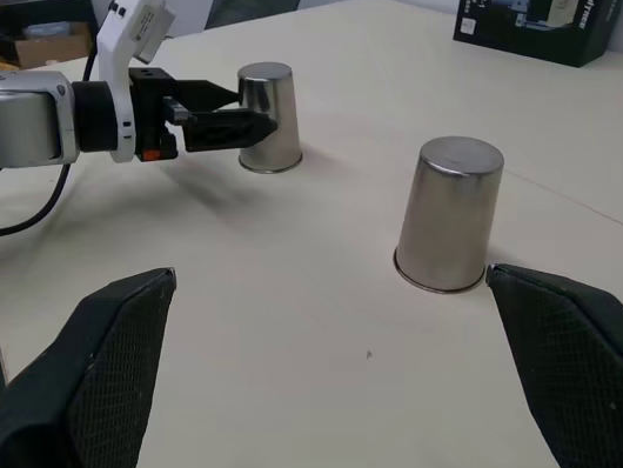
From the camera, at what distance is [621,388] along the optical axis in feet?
0.216

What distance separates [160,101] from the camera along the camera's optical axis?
328mm

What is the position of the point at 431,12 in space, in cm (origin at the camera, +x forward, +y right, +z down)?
(82.5, 21.0, -38.9)

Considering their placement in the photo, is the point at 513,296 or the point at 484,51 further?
the point at 484,51

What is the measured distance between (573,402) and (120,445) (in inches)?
2.82

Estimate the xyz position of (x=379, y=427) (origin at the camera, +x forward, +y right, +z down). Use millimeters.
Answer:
(213, 31, 89)

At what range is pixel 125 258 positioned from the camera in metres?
0.306

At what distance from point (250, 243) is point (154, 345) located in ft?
0.764

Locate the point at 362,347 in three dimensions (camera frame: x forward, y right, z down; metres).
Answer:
(0.252, 0.027, 0.061)

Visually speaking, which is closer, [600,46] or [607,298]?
[607,298]

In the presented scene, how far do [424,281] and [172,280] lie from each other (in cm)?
21.1

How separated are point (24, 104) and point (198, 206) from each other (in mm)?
133

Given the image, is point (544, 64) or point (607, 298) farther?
point (544, 64)

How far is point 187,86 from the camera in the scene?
0.359 m

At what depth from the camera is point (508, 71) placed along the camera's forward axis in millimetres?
596

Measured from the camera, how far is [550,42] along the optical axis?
0.617m

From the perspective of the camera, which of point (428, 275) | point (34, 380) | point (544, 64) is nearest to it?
point (34, 380)

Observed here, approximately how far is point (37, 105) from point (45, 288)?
0.382 feet

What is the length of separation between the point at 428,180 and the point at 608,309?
18.8 centimetres

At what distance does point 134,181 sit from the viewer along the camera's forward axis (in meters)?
0.383

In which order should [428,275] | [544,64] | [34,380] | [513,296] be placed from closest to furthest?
1. [34,380]
2. [513,296]
3. [428,275]
4. [544,64]

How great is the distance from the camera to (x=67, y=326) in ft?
0.226

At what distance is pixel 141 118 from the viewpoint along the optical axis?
323 millimetres
